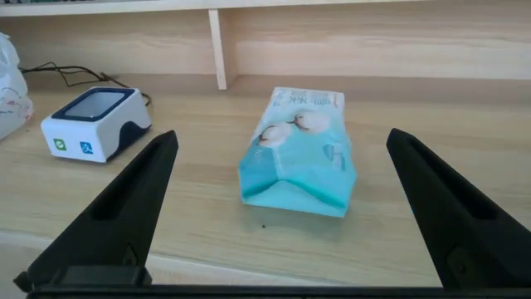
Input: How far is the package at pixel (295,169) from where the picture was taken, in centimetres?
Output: 24.9
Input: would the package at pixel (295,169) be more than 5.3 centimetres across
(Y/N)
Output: Y
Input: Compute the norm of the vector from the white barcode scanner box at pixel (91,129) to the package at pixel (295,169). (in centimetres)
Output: 27.3
